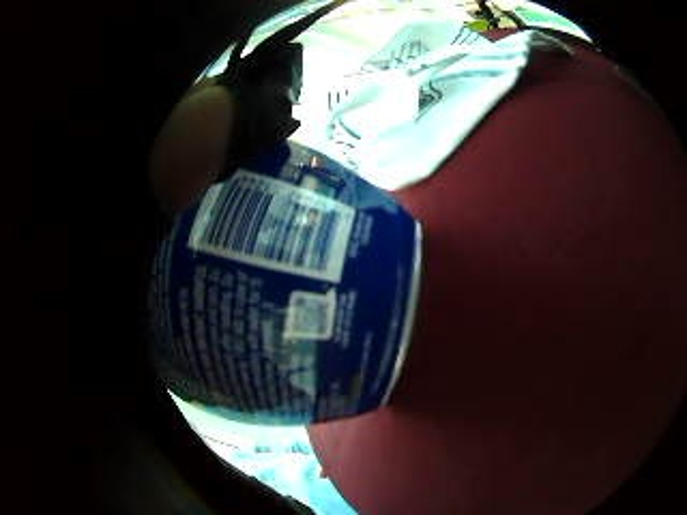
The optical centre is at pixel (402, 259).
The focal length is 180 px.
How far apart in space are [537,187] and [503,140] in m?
0.029

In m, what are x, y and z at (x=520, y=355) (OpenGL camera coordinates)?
(0.035, -0.028, -0.039)

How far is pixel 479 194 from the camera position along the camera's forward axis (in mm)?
61

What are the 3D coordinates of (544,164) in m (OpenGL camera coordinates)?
(0.049, 0.033, -0.041)

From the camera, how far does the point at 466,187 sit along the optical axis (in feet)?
0.216

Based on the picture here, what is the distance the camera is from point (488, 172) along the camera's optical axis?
0.059 metres

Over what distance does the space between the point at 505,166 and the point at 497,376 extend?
0.242 feet

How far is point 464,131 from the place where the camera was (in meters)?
0.065

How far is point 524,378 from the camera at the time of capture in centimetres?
3.5

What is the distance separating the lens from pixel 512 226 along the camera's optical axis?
4.9 centimetres

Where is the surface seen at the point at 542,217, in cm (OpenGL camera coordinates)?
(4.2, 1.3, -4.2)

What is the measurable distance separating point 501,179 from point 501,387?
2.82 inches

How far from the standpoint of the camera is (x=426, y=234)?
77 millimetres

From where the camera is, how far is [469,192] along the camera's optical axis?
0.065m

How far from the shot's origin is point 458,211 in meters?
0.067

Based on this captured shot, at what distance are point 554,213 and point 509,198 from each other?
1.7 centimetres
